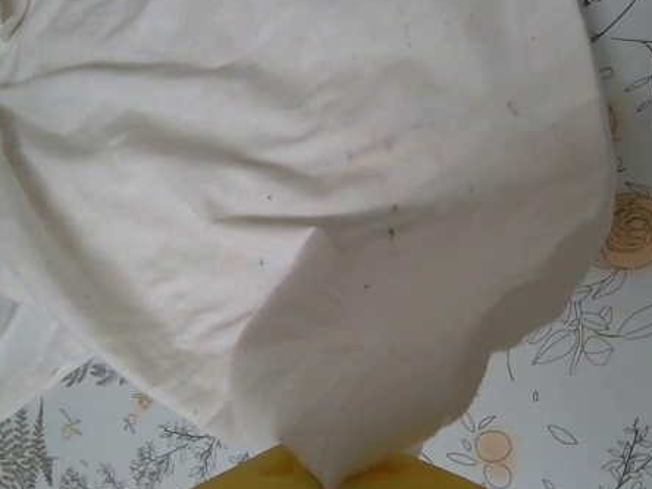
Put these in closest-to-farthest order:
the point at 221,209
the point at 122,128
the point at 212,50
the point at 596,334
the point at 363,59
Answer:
the point at 596,334 < the point at 363,59 < the point at 221,209 < the point at 212,50 < the point at 122,128

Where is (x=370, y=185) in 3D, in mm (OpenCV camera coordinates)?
(19, -25, 245)

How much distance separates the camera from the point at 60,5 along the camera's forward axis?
38.2 centimetres

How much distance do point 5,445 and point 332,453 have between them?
0.343 meters

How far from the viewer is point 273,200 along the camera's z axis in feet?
0.880

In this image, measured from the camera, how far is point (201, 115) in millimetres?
300

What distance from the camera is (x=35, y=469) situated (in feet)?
1.074

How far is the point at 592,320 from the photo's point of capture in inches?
7.65

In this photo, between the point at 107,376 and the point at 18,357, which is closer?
the point at 107,376

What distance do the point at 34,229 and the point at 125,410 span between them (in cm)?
11.9

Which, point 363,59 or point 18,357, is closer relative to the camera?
point 363,59

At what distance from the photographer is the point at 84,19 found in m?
0.366

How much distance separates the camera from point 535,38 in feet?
0.717

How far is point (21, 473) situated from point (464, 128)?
315 millimetres

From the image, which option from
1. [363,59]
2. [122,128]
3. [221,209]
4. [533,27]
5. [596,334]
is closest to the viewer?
[596,334]

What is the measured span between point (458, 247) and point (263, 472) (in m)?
0.161

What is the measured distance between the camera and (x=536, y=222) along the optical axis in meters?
0.210

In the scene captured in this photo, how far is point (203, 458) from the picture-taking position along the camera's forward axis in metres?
0.268

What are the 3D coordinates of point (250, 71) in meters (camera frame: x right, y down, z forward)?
(-0.038, -0.087, 0.288)

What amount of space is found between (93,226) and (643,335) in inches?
11.01

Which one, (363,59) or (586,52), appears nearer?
(586,52)

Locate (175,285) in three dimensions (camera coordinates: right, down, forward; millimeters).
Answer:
(-77, 21, 291)

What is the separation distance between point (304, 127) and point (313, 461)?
8.09 inches
